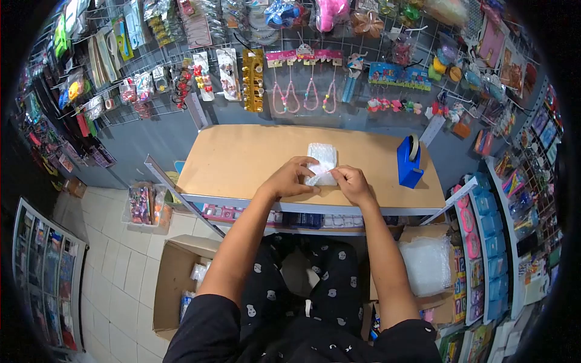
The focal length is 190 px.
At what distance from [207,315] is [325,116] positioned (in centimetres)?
66.1

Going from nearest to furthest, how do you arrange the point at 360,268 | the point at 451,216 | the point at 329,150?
the point at 329,150 → the point at 360,268 → the point at 451,216

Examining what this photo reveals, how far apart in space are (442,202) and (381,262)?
32.9 cm

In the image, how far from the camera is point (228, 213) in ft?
2.20

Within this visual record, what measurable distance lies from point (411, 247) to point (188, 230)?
1.34m

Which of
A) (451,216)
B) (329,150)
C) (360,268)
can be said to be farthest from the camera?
(451,216)

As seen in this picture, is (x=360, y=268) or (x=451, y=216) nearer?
(x=360, y=268)

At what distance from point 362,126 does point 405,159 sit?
0.712 feet

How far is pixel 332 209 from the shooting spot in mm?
687

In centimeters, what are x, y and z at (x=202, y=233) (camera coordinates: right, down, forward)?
(-59.4, 35.2, 122.6)

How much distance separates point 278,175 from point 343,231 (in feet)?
1.21

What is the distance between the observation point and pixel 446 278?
486 millimetres

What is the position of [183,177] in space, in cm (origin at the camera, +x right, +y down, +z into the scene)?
(-31.9, -2.4, 52.8)

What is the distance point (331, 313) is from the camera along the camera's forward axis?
47.4 centimetres

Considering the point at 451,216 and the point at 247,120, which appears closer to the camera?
the point at 247,120

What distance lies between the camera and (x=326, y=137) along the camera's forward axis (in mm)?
588

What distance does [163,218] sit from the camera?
3.887 ft

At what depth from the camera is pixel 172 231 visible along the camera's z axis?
1181 millimetres

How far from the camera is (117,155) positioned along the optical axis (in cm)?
101.1

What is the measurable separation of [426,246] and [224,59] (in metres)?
1.00

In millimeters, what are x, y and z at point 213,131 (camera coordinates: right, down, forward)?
(-257, -193, 620)

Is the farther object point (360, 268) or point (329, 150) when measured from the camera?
point (360, 268)

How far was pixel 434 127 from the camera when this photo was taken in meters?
0.51
